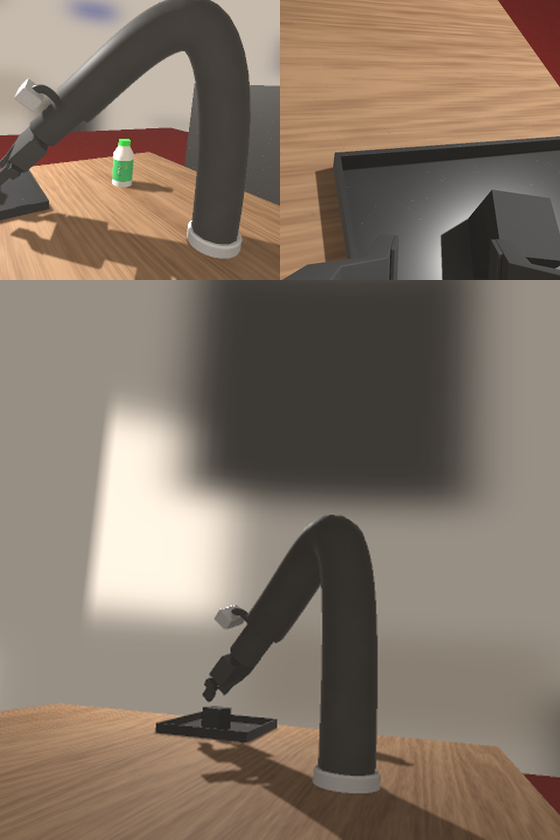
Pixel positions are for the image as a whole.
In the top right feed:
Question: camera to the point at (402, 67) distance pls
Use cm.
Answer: Approximately 34.3 centimeters.

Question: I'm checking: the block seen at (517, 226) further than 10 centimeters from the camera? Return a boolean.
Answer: True

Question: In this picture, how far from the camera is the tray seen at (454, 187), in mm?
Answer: I'd estimate 263 millimeters.

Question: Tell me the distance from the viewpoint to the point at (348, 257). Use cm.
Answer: Its depth is about 20.6 centimeters.

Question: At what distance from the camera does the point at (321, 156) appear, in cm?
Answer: I'd say 25.3 centimeters.

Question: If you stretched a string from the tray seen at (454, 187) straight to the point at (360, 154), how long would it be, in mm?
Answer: Looks like 78 millimeters.

